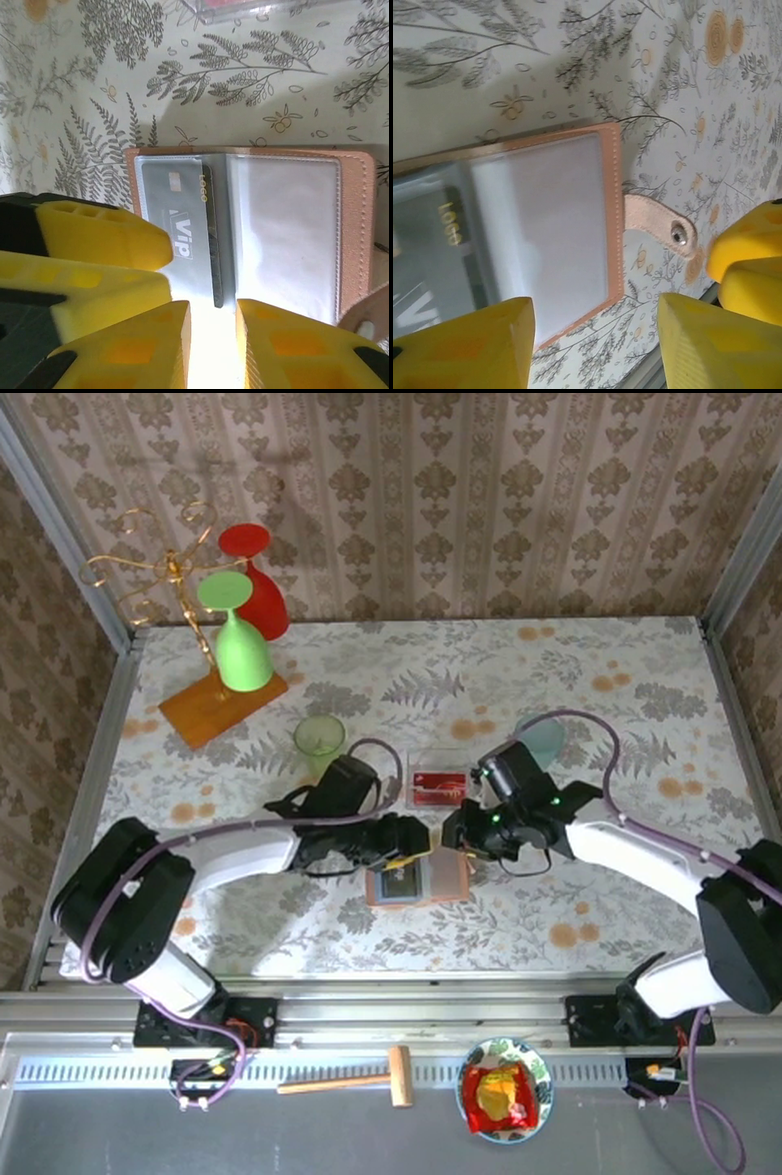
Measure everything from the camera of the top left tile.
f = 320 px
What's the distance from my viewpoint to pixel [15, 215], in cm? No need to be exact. 14 centimetres.
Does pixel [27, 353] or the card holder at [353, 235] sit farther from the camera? The card holder at [353, 235].
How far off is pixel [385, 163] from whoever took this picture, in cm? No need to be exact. 12 centimetres.
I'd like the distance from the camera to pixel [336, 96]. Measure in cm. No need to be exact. 13 centimetres.
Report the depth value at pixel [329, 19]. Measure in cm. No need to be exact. 13 centimetres.
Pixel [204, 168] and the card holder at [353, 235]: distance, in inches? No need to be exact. 3 inches.
